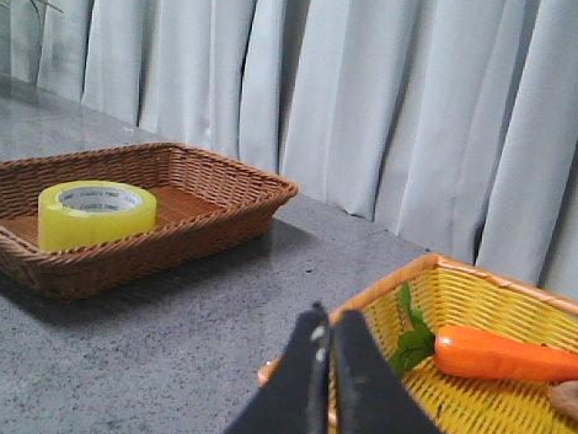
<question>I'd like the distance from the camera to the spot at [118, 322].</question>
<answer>The depth is 532 mm.</answer>
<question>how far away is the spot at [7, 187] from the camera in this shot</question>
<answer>It's about 674 mm away.</answer>
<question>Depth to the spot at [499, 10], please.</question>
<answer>Depth: 647 mm.</answer>
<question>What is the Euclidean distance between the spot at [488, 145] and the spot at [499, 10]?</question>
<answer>Somewhere around 151 mm.</answer>
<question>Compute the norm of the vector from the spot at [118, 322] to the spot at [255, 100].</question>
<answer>Best guess: 481 mm.</answer>
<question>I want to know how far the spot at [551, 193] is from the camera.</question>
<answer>The camera is 662 mm from the spot at [551, 193].</answer>
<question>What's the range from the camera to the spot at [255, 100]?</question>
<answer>920 mm or so.</answer>
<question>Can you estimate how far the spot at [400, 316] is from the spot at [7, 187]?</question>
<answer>Just about 442 mm.</answer>
